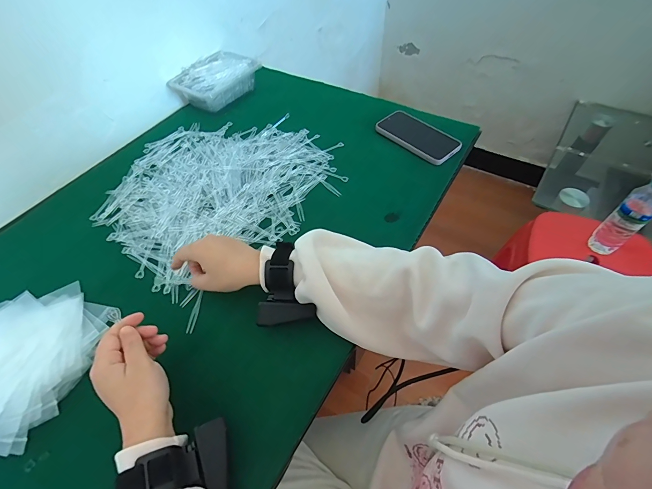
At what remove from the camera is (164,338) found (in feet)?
1.23

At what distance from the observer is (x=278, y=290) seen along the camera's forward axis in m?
0.40

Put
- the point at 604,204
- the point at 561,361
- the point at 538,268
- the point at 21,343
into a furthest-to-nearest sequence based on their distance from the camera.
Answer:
the point at 604,204, the point at 21,343, the point at 538,268, the point at 561,361

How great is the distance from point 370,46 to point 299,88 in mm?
833

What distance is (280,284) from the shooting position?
1.302 ft

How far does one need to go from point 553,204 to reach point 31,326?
117.6 centimetres

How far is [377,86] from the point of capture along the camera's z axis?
5.089ft

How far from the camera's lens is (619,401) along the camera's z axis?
7.78 inches

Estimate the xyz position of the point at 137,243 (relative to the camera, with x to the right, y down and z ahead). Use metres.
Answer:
(-0.294, -0.001, 0.509)

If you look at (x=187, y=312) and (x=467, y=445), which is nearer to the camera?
(x=467, y=445)

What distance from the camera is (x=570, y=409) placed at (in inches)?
8.65

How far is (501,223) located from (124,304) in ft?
4.89

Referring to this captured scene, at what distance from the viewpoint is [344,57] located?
1.32 m

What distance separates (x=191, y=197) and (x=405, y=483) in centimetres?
52.1

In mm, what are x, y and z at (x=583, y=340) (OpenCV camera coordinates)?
(174, 65, 220)

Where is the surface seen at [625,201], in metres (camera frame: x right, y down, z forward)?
(0.648, -0.092, 0.704)

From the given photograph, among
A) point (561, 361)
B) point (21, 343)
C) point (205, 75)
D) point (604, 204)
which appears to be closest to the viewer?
point (561, 361)

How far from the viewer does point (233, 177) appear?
57.4cm

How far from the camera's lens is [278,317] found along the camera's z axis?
41.4 centimetres

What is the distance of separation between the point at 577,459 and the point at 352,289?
0.23 meters

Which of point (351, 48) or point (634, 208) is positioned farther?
point (351, 48)

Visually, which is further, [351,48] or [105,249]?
[351,48]

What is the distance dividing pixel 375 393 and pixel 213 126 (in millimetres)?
612
